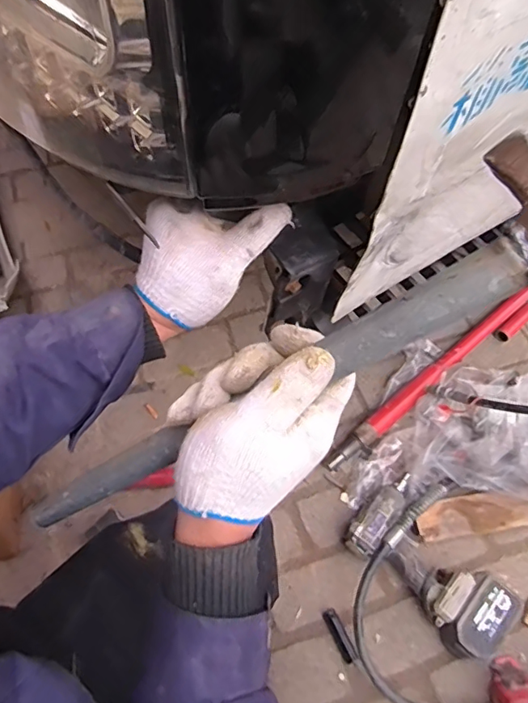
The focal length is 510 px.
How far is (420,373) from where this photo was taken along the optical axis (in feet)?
3.38

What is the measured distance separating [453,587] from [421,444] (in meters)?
0.23

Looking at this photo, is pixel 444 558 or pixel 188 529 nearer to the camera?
pixel 188 529

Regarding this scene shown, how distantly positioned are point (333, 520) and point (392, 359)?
345 mm

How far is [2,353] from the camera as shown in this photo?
1.202 ft

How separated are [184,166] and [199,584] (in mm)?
249

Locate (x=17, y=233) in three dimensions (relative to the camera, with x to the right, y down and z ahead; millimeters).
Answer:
(-588, -282, 1181)

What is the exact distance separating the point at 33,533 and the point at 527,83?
0.92 meters

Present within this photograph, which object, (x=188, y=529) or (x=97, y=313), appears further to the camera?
(x=97, y=313)

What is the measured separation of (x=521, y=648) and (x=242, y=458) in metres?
0.81

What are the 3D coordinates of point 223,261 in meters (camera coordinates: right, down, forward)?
(-0.030, -0.067, 0.375)

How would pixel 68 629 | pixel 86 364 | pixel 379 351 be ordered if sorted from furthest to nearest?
pixel 68 629, pixel 86 364, pixel 379 351

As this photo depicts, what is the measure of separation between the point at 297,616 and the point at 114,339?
25.39 inches

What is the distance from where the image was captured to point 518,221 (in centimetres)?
24.6

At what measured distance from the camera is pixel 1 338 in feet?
1.23

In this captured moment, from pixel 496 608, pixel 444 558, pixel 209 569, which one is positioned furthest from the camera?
pixel 444 558

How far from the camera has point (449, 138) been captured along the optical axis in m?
0.33

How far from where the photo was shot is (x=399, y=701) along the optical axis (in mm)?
743

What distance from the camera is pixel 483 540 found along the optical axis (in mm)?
890

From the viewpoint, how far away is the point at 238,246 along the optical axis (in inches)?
14.85

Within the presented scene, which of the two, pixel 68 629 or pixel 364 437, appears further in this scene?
pixel 364 437

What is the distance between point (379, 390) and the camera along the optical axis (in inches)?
40.36

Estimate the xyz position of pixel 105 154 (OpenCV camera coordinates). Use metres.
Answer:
(-0.110, -0.137, 0.345)
